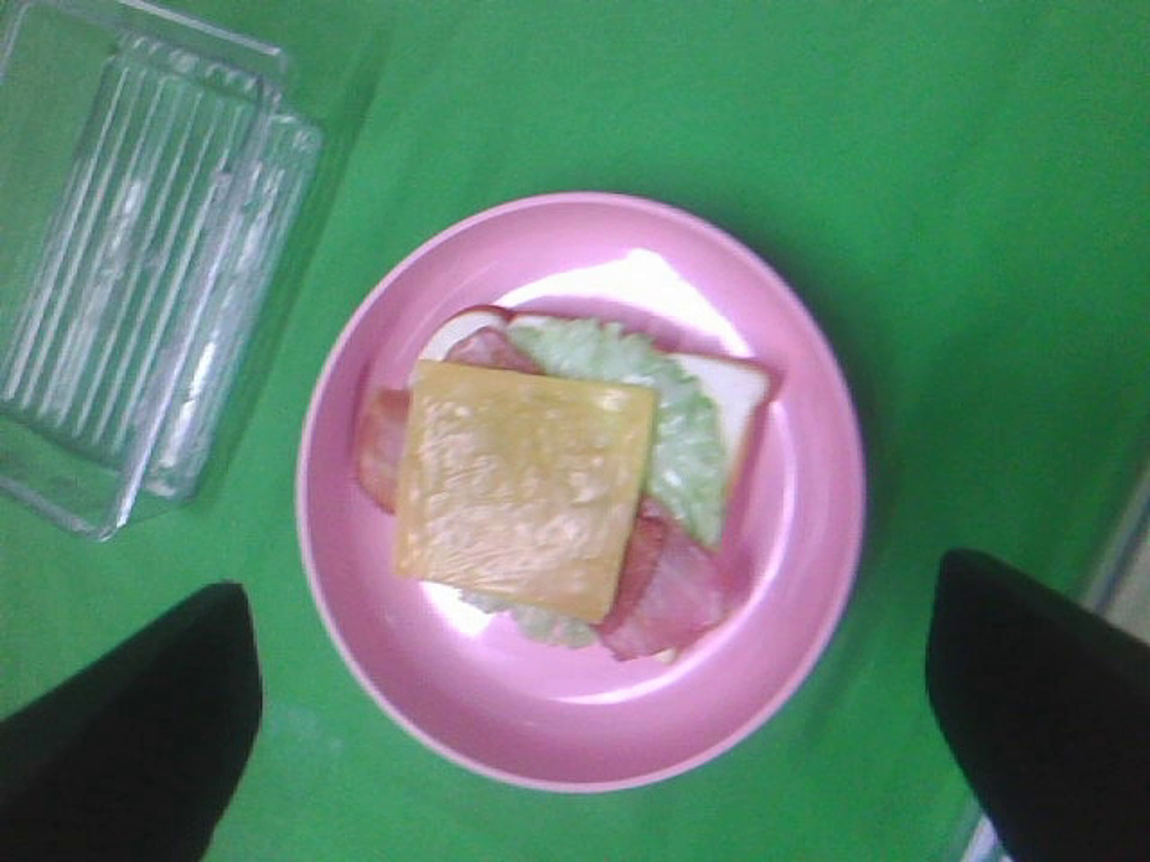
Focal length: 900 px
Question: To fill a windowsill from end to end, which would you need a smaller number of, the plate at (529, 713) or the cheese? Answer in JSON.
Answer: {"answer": "the plate"}

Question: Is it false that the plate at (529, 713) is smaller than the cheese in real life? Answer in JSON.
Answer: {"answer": "yes"}

